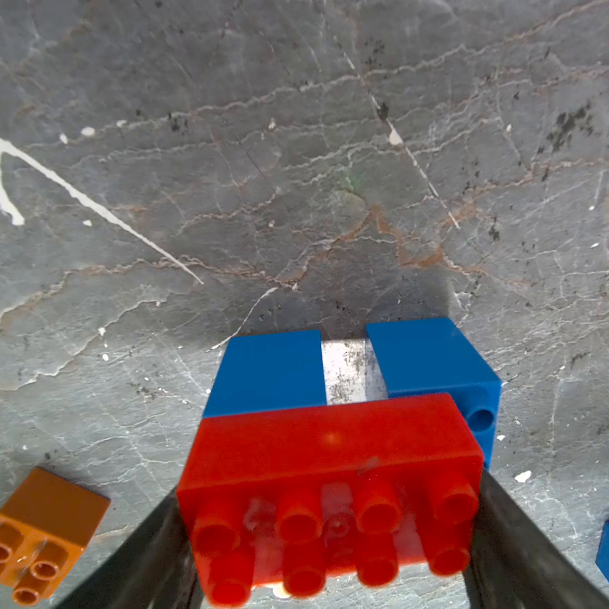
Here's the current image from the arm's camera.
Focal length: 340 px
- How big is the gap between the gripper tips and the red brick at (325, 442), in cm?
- Distance is 2.8 centimetres.
